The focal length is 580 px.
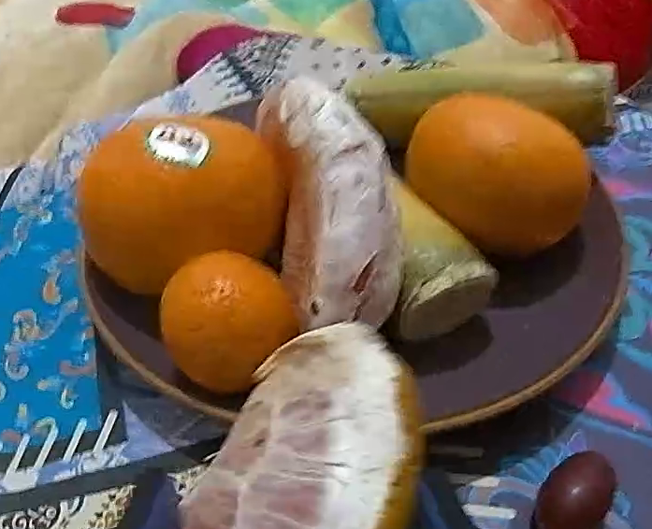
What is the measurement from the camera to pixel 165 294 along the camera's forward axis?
0.461 ft

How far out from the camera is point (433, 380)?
155 mm

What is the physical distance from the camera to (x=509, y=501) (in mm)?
137

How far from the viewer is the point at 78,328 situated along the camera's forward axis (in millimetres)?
189

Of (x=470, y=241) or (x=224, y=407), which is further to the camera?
(x=470, y=241)

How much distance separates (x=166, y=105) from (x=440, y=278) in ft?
0.994

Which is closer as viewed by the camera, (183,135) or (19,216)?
(183,135)

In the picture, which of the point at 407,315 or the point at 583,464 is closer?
the point at 583,464

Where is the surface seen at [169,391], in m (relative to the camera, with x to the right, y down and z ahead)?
(-0.041, 0.032, 0.143)

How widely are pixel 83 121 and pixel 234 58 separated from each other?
0.119m

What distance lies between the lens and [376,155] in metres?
0.148

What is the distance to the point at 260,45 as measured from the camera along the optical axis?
0.396m

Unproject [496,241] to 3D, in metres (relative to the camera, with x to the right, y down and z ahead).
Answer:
(0.053, -0.008, 0.176)

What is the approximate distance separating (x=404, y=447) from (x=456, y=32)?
1.645 feet

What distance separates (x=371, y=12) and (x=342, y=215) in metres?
0.436

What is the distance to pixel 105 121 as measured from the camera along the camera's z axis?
1.245ft

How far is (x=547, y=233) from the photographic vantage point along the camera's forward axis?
17.5cm
